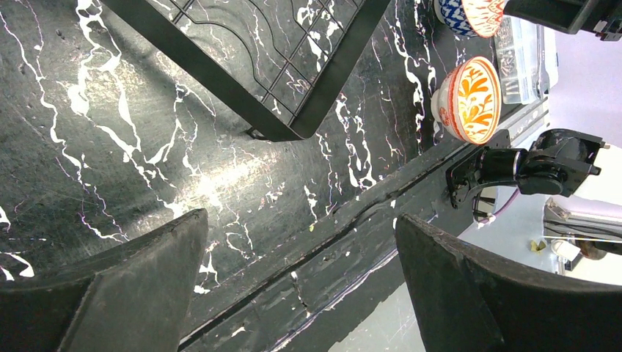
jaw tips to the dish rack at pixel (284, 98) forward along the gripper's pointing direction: 182 mm
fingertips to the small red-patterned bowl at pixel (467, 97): 426 mm
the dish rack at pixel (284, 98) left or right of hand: Left
